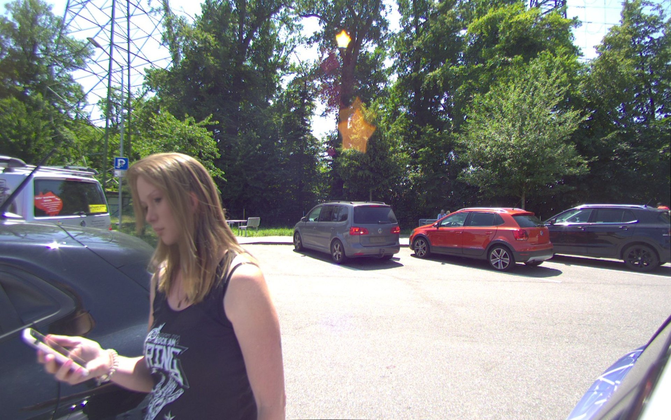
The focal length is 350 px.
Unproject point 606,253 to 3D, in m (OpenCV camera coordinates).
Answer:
(7.11, 1.18, 8.96)

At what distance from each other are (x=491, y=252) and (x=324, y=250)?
173 inches

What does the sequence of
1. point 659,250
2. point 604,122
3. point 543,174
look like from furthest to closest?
point 604,122 > point 543,174 > point 659,250

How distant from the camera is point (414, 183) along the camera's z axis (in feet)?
86.4

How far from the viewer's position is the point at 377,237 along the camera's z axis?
29.3 feet

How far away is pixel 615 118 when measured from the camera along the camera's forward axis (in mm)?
21739

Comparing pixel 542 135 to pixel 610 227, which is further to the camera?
pixel 542 135

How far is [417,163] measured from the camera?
30.7 meters

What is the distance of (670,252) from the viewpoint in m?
8.04

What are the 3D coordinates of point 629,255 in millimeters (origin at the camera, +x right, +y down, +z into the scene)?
(7406, 1174, 8595)

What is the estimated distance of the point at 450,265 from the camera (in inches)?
344

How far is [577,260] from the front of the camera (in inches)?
386

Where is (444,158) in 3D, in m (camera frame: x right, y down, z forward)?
(8.31, -3.37, 25.52)

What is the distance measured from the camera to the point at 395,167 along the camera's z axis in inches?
699

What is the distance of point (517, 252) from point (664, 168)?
61.8 ft

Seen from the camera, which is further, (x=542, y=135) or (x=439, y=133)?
(x=439, y=133)

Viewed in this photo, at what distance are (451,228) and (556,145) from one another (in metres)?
12.0

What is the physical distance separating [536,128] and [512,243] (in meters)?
12.0

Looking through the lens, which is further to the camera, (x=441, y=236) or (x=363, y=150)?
(x=363, y=150)

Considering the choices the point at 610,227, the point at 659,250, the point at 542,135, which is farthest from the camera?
the point at 542,135

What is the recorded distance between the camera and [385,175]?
19.4m

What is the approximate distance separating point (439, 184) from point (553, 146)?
9077mm

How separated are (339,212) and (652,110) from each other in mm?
26658
